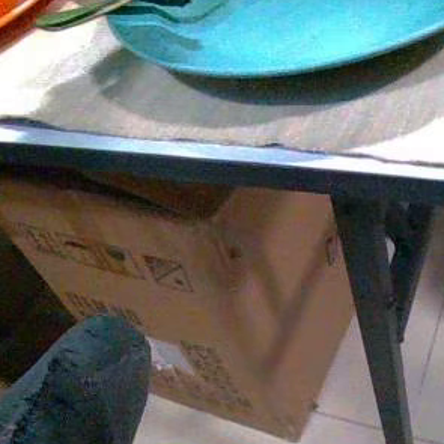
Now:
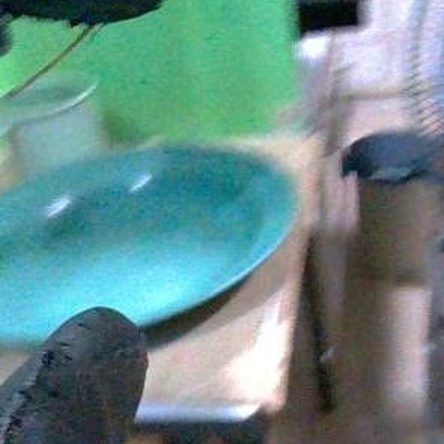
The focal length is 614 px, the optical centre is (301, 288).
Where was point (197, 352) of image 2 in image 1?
[396, 106]
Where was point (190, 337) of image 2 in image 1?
[387, 89]
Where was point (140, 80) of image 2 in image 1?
out of view
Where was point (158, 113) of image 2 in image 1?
out of view
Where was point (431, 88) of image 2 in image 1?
out of view
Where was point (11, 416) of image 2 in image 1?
on the gripper
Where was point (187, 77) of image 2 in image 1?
out of view
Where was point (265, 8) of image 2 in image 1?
out of view
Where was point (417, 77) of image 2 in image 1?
out of view
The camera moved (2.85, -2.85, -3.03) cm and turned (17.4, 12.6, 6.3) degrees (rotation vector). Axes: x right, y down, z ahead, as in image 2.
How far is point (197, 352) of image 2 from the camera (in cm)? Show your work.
Match in image 1: (396, 106)
Lens distortion: small
Without the rotation = (396, 106) rotated by (-17.4, -12.6, -6.3) degrees = (249, 297)
Parallax in y = 297 - 352 = -55 px
Pixels from centre = 297 - 288 = 9 px
Depth = (focal length × move down - pixels from centre × move ahead) / parallax = (614 × (-2.85) - 9 × (-3.03)) / (-55) = (-1749.9 - (-27.27)) / (-55) = -1722.63 / (-55) = 31.3 cm
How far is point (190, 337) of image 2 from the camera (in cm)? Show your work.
Match in image 1: (387, 89)
Lens distortion: small
Without the rotation = (387, 89) rotated by (-17.4, -12.6, -6.3) degrees = (238, 282)
Parallax in y = 282 - 337 = -55 px
Pixels from centre = 282 - 288 = -6 px
Depth = (focal length × move down - pixels from centre × move ahead) / parallax = (614 × (-2.85) - (-6) × (-3.03)) / (-55) = (-1749.9 - 18.18) / (-55) = -1768.08 / (-55) = 32.1 cm
